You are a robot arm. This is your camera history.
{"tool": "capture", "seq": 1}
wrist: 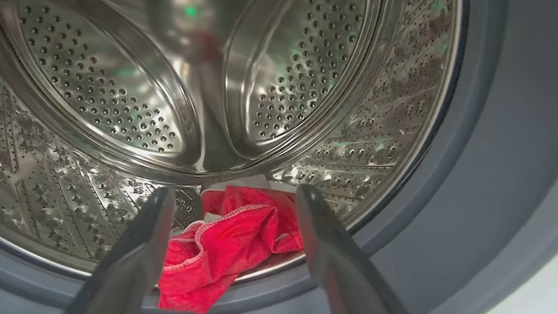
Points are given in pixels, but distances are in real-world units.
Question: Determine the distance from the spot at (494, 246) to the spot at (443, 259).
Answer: 2.6 centimetres

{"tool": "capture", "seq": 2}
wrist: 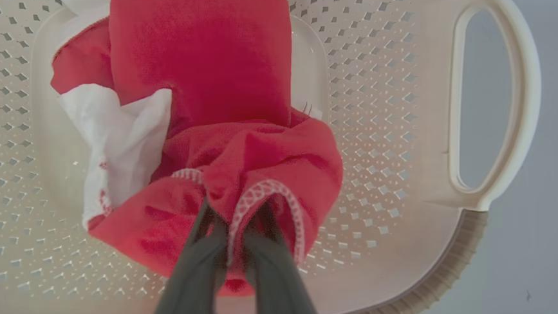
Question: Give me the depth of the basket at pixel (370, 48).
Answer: 19.5 centimetres

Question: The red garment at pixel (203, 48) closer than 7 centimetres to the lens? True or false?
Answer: false

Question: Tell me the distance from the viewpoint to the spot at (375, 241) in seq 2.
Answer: 18.9 centimetres

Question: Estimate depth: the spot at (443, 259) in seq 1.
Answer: 15.0 centimetres

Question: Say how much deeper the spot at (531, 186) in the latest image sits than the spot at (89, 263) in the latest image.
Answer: 21.2 centimetres

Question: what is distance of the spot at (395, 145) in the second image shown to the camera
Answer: 19.1 centimetres

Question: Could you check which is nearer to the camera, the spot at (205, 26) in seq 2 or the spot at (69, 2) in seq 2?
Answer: the spot at (205, 26) in seq 2

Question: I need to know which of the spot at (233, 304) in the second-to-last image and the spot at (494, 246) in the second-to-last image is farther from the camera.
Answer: the spot at (233, 304) in the second-to-last image

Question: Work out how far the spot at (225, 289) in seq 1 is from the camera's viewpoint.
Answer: 20.1 centimetres

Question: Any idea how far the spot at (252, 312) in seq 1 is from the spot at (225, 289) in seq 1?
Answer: 2.7 centimetres

